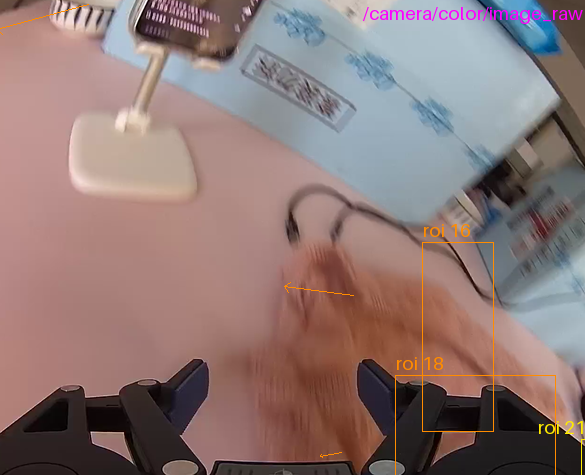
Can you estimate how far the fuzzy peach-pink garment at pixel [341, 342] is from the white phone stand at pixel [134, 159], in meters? 0.20 meters
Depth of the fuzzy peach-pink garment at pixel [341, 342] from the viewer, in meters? 0.23 meters
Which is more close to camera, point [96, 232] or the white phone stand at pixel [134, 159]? point [96, 232]
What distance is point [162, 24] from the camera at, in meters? 0.18 meters
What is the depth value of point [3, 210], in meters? 0.16 meters
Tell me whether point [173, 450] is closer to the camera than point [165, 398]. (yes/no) yes
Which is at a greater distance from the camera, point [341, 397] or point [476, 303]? point [476, 303]
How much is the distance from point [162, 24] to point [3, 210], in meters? 0.15 meters
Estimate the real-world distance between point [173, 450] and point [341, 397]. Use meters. 0.16 meters
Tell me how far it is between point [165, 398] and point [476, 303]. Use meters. 0.47 meters
